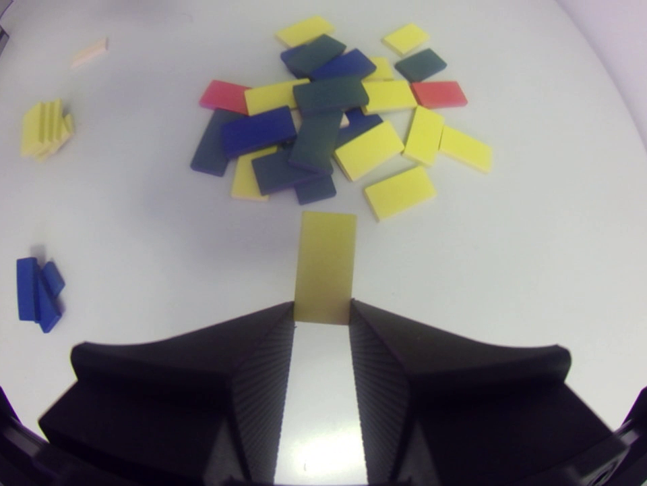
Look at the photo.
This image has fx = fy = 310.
<question>More than 1 cm wide: is that true of the yellow brick seen at column 326, row 248?
A) No
B) Yes</question>
<answer>B</answer>
<question>Measure longest side of the yellow brick seen at column 326, row 248.
A) 7.7 cm
B) 4.8 cm
C) 12.4 cm</question>
<answer>B</answer>
